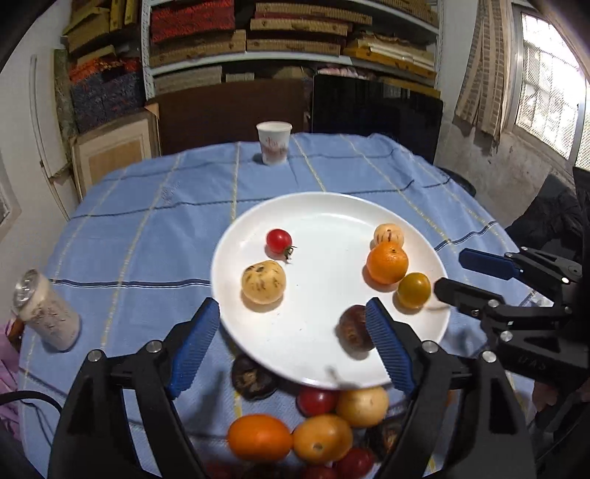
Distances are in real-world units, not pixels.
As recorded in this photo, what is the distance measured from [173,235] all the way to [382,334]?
29.6 cm

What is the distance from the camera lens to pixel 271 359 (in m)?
0.151

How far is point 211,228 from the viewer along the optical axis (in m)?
0.308

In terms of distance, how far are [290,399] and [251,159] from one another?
0.467 meters

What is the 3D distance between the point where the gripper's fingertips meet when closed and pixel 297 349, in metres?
0.076

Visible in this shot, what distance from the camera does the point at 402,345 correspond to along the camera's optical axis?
75mm

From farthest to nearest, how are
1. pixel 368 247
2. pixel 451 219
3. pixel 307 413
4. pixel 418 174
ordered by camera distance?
pixel 418 174, pixel 451 219, pixel 368 247, pixel 307 413

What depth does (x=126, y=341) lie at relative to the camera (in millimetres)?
176

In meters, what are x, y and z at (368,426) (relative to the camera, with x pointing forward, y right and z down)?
(0.124, 0.059, 0.141)

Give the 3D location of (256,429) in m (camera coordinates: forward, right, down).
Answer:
(0.108, -0.023, 0.120)

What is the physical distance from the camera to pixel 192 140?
1.075 meters

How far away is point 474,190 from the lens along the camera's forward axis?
1.112 metres

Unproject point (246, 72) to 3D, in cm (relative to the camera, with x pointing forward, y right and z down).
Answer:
(100.1, -25.2, -97.0)

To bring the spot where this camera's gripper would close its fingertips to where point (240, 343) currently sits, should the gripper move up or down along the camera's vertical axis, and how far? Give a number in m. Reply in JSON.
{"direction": "down", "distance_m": 0.041}

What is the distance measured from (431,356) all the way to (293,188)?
36.5cm

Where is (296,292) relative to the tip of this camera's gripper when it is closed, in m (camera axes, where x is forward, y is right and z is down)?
(0.099, 0.005, 0.016)

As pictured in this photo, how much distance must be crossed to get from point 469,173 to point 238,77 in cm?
162.6

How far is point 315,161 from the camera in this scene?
48.3 centimetres

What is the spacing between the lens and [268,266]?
0.201 meters

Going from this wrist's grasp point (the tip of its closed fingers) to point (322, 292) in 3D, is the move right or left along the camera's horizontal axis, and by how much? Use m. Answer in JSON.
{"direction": "right", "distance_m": 0.033}

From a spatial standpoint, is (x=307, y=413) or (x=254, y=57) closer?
(x=307, y=413)

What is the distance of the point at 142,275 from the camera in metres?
0.240

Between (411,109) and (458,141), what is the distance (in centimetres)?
44.5

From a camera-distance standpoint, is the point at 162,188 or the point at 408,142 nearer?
the point at 162,188

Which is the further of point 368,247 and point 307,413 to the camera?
point 368,247

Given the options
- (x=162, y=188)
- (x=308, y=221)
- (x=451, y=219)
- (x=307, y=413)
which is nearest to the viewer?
(x=307, y=413)

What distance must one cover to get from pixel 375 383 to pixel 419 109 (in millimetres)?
1645
